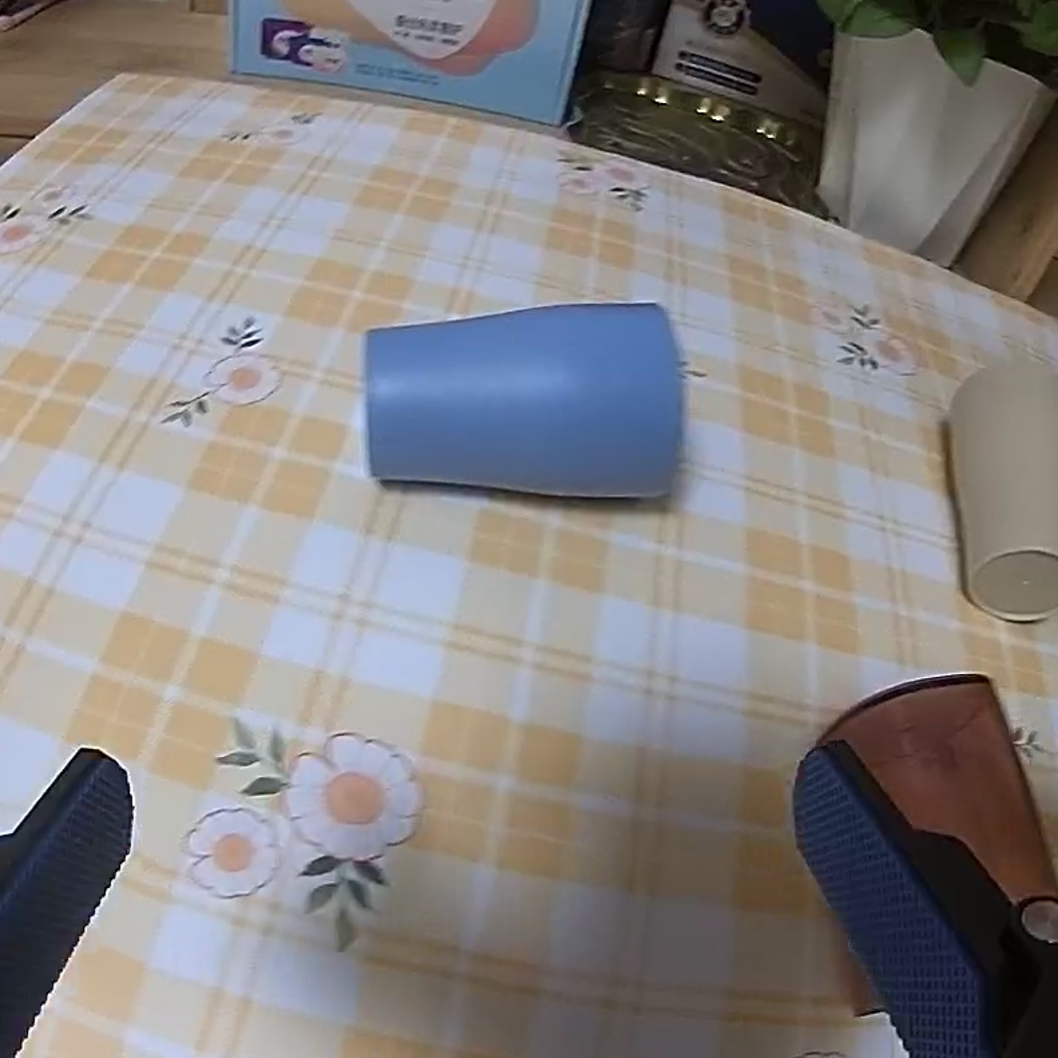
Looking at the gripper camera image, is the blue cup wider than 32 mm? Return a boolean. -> True
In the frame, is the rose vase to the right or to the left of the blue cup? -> Right
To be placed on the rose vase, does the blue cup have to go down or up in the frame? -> Up
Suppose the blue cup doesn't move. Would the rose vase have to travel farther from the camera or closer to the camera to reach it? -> Closer
